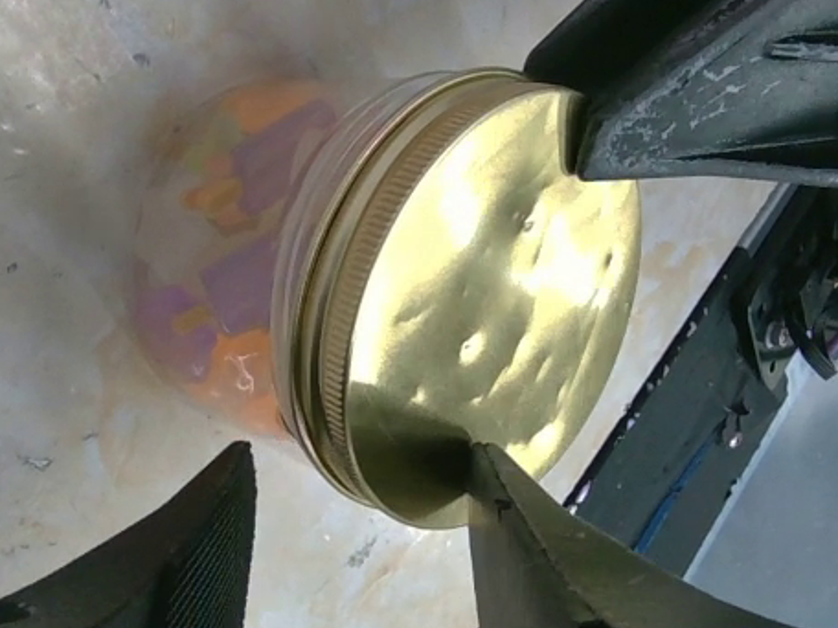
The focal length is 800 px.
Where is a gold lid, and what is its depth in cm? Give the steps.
Position in the image: (471, 287)
Opposite edges: (380, 505), (559, 88)
Size in the image = sqrt((559 - 380)**2 + (505 - 88)**2) = 454 px
Real size ~ 7.7 cm
Depth = focal length * real size / size in the image = 800 * 7.7 / 454 = 13.6 cm
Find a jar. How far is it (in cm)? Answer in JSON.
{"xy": [385, 270], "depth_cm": 12.2}
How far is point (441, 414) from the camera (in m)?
0.139
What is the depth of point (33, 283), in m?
0.153
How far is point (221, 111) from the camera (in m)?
0.167
